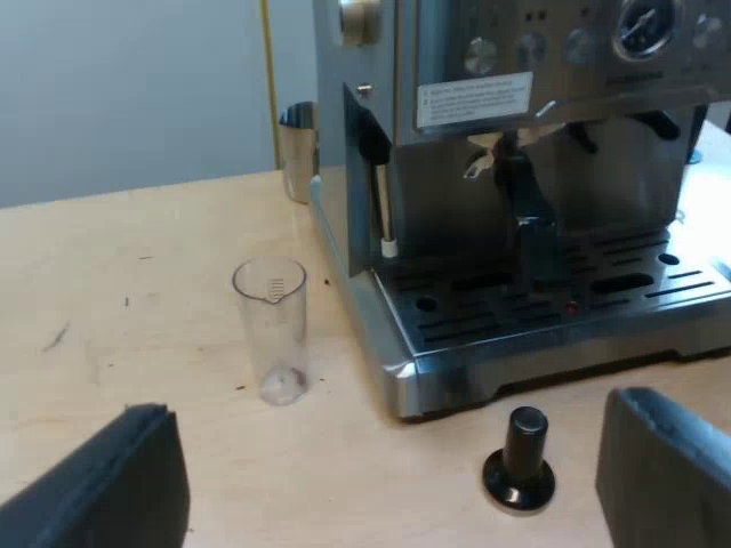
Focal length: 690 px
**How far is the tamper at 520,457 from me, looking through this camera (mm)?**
448

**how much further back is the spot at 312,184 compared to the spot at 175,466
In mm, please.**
589

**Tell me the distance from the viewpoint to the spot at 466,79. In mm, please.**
381

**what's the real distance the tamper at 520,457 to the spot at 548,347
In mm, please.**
103

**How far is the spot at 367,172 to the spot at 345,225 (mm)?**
55

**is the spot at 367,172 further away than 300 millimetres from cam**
Yes

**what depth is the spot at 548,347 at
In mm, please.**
519

